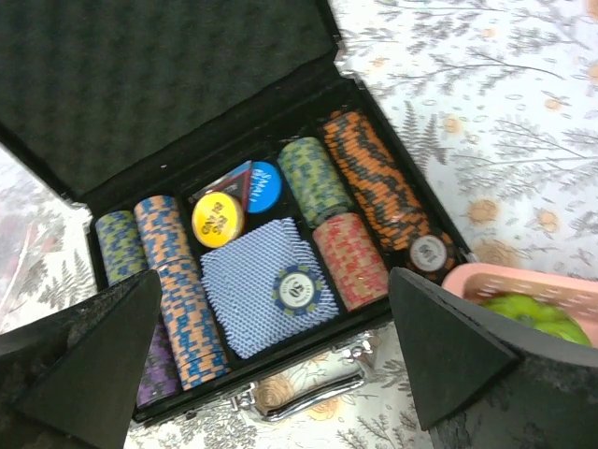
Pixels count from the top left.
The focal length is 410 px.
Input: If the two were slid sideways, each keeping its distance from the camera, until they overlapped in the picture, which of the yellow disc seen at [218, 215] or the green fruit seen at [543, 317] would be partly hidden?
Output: the yellow disc
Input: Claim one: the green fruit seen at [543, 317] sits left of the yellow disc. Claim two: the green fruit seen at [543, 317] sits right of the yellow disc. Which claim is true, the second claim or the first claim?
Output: the second claim
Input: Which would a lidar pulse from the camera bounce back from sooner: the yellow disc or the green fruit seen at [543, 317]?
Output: the green fruit
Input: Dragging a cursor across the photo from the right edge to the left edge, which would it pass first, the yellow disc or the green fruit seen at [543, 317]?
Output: the green fruit
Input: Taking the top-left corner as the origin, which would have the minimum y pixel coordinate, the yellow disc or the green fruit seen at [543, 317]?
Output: the yellow disc
